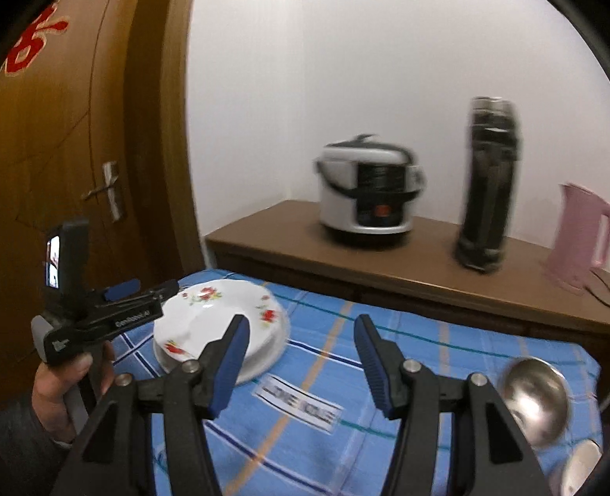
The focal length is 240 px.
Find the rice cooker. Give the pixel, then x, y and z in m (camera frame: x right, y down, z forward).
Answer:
(368, 191), at (0.110, -0.098, 0.397)

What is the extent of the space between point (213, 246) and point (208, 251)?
0.096ft

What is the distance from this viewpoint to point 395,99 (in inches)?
22.19

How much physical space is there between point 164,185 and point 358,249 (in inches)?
16.25

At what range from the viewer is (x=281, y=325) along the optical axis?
323 mm

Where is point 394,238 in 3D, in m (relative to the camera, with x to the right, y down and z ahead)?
(0.175, -0.019, 0.445)

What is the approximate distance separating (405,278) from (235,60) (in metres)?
0.651

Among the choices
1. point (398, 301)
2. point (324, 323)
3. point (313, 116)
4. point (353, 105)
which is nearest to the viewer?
point (324, 323)

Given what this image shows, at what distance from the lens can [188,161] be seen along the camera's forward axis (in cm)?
43.5

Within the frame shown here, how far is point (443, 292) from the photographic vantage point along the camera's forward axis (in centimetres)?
32.9

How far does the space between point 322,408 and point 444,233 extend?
51.8 centimetres

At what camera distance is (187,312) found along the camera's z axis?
0.326 meters

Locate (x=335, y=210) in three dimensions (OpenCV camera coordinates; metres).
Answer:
(0.058, -0.071, 0.446)

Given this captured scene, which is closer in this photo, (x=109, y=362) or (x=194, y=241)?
(x=109, y=362)

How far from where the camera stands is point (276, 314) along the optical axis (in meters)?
0.301

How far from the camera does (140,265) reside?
563 mm

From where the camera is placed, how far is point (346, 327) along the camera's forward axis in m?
0.321

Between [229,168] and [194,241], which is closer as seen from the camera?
[194,241]

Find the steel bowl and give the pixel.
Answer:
(536, 400)
